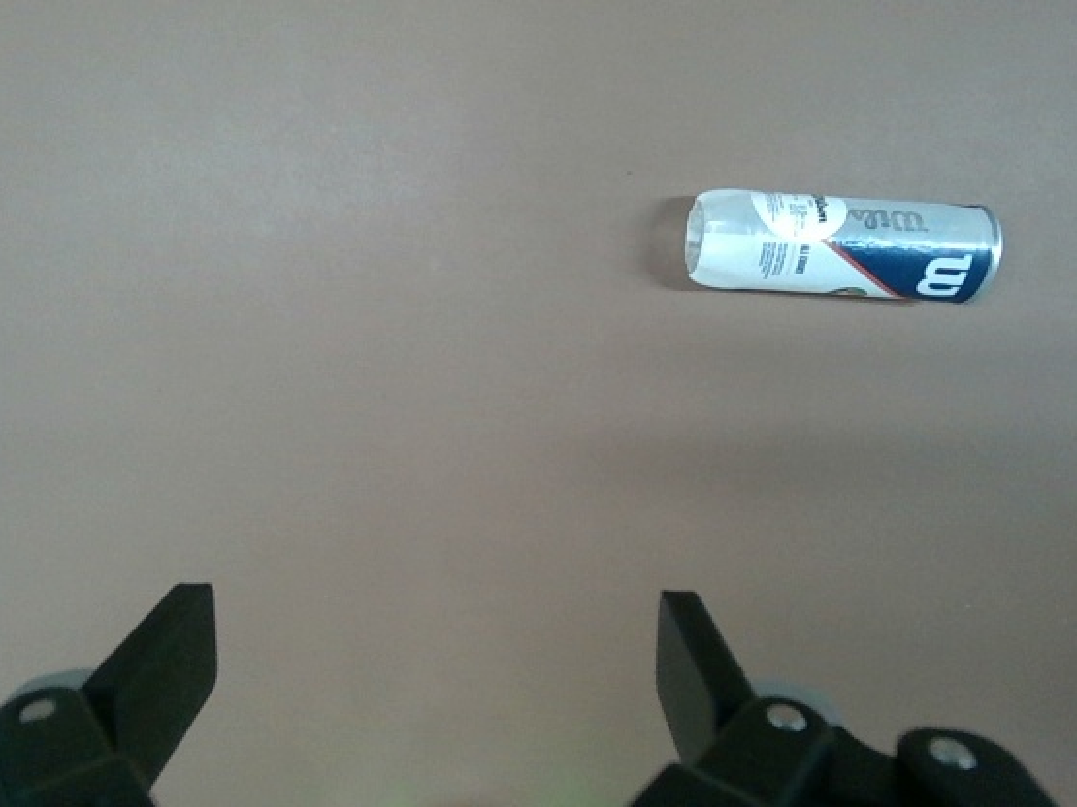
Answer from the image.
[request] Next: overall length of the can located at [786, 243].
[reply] 223mm
